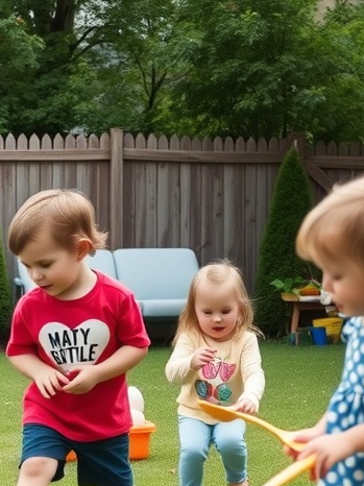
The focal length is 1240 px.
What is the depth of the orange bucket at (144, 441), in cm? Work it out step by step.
Opposite edges: (145, 421), (136, 461)
Physical size ≈ 19.6 cm
Size in the image = sqrt((145 - 136)^2 + (461 - 421)^2) = 41 px
Distance = focal length * physical size / size in the image = 1240 * 19.6 / 41 = 592.8 cm
